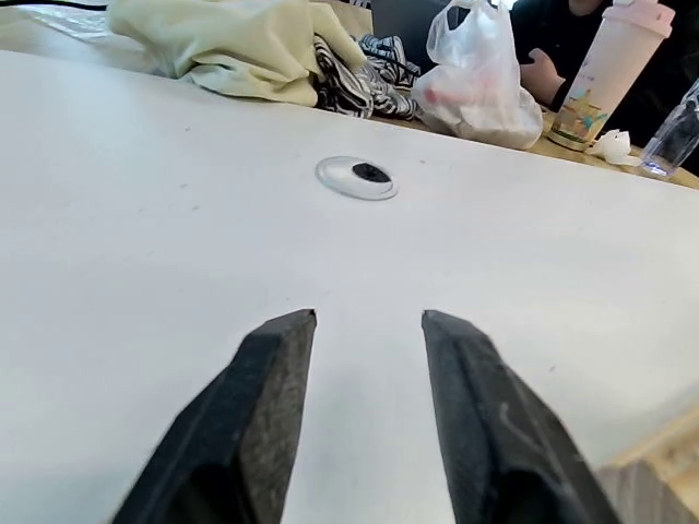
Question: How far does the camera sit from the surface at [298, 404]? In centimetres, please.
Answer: Close to 8.1 cm.

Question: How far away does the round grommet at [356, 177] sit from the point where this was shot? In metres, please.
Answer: Around 0.247 m.

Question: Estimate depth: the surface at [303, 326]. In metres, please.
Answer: 0.085 m from the camera.

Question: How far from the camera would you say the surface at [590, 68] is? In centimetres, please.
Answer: About 46.6 cm from the camera.

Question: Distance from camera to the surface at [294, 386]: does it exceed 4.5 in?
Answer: no

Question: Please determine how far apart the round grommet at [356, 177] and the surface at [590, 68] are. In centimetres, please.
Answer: The distance is about 45.7 cm.

